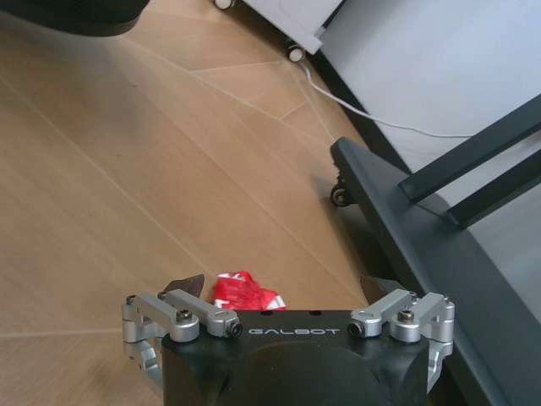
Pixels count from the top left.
Query: Is point column 275, row 144 more in the foreground than the crumpled red-and-white wrapper near column 246, row 293? Return a boolean.
Result: false
Query: I want to know how far point column 126, row 200 is from the camera. (in millimetres) Digits only.
Result: 276
Query: Give the depth of point column 151, row 57 relative to the camera. (in millimetres) Digits only.
Result: 460
